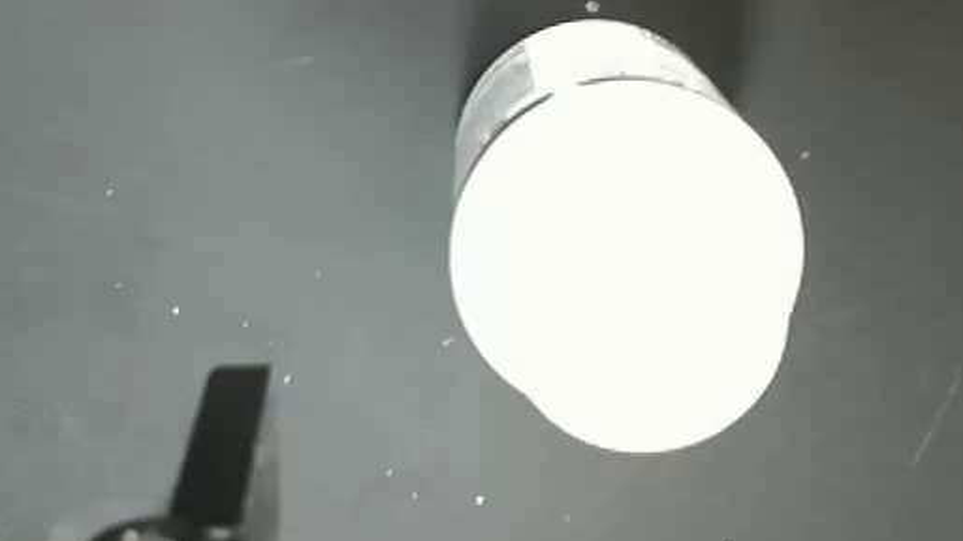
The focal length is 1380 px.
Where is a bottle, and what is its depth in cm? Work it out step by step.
Position in the image: (627, 233)
Edges: (489, 365), (739, 115)
Apparent size = √((739 - 489)² + (365 - 115)²) = 354 px
Real size ≈ 5.5 cm
Distance = focal length · real size / apparent size = 1380 · 5.5 / 354 = 21.4 cm
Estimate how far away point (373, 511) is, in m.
0.32
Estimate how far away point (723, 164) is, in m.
0.21
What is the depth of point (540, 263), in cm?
21.1
